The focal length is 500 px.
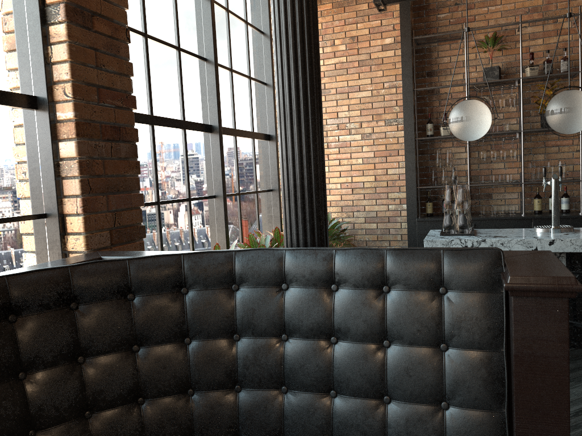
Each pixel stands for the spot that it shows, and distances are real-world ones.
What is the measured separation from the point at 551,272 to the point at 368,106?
4.86m

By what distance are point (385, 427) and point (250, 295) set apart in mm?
612

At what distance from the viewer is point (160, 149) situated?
11.0 feet

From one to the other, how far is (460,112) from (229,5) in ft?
7.09

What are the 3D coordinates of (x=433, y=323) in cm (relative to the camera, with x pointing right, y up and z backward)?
(44, -33, -156)

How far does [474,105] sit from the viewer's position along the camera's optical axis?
4024mm

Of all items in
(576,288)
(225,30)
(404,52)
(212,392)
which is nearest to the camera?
(576,288)

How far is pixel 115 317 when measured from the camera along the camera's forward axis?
1678 mm

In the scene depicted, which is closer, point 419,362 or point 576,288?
point 576,288

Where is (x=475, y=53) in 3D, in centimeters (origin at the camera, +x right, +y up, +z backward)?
(218, 195, -595)

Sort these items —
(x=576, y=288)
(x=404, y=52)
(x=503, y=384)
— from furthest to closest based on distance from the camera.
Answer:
(x=404, y=52)
(x=503, y=384)
(x=576, y=288)

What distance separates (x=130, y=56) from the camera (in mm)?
3079

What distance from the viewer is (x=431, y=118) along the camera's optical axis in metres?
6.19

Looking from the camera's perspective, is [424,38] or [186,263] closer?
[186,263]

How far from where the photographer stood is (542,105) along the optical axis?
18.1 feet

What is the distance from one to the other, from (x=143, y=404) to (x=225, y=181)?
2523 millimetres

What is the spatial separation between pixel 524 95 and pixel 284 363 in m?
5.27

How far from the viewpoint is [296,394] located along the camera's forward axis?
1696mm

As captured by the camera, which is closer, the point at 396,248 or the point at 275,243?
the point at 396,248

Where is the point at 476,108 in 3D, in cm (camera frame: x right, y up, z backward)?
(147, 87, -401)

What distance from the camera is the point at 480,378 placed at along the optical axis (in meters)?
1.50

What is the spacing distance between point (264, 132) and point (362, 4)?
2181 millimetres

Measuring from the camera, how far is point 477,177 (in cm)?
606
